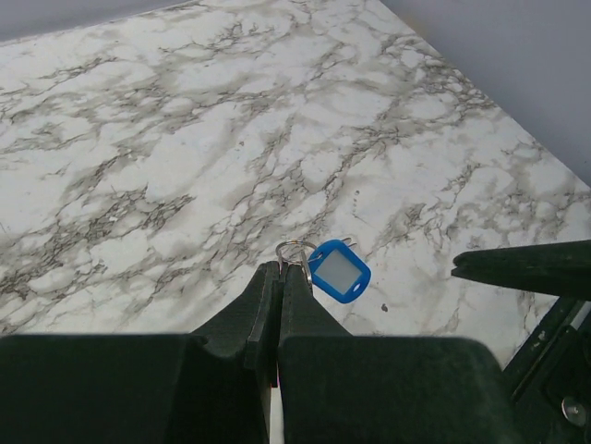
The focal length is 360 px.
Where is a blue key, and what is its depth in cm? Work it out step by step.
Pixel: (339, 273)
Edges: (321, 288), (355, 254)
Span in the image = √((355 - 321)² + (288 - 254)²) = 48 px
Physical span ≈ 2.2 cm
Distance = focal length · physical span / span in the image = 360 · 2.2 / 48 = 16.5 cm
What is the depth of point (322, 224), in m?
0.452
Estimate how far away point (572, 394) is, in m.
0.412
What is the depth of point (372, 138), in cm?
54.0
